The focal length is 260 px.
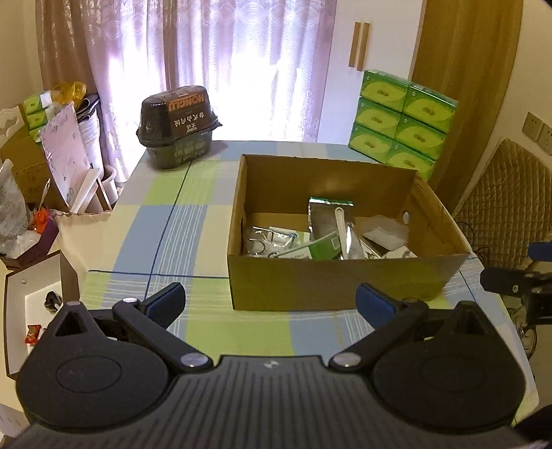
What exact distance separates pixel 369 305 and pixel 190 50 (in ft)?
4.62

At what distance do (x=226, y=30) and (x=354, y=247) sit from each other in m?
1.27

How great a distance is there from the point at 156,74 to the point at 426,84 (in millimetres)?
1257

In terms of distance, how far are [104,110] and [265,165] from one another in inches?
55.06

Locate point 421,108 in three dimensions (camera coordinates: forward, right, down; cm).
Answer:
(53.0, 36.3, -28.9)

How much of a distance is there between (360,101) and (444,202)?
2.146ft

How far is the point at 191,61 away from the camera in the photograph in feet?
3.63

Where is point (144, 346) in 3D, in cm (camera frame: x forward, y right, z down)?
(6.6, -4.0, 3.7)

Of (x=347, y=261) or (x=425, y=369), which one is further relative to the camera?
(x=347, y=261)

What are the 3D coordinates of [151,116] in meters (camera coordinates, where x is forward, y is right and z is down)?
(0.476, -0.266, -0.229)

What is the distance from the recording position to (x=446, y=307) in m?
0.37

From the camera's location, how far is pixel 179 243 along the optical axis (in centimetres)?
43.7

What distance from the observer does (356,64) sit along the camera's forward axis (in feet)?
2.96

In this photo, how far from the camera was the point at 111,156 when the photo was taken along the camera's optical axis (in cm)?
145.7

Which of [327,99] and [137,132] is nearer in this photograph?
[137,132]

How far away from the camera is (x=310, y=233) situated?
440 mm

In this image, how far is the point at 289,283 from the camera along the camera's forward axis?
0.30 metres

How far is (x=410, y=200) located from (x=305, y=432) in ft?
1.65

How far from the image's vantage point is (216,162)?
2.059 ft

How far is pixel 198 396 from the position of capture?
46 millimetres

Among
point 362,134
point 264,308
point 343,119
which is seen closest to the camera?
point 264,308

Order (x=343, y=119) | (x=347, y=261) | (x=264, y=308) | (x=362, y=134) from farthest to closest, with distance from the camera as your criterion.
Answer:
(x=343, y=119) → (x=362, y=134) → (x=264, y=308) → (x=347, y=261)

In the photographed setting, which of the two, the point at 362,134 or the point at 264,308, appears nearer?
the point at 264,308
